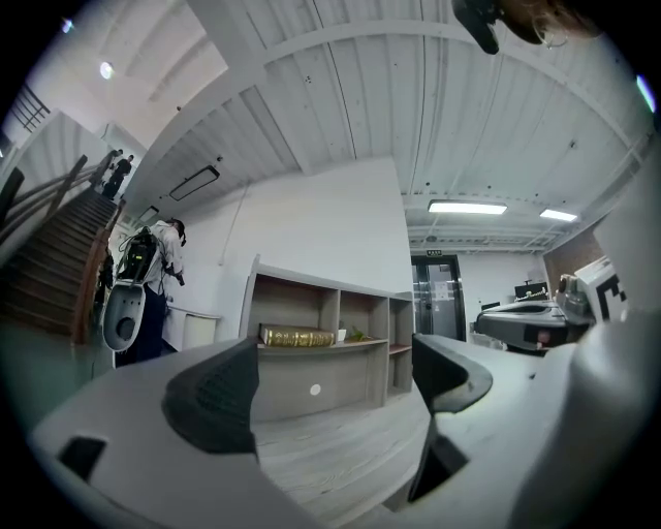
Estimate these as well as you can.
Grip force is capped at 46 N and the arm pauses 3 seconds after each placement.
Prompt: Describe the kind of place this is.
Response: An indoor workspace with a staircase

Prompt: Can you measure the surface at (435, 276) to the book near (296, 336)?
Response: around 3.91 metres

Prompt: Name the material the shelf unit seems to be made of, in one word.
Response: Wood

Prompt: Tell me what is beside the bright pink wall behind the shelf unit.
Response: The wall behind the shelf unit is white, not pink.

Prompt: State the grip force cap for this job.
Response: 46 N

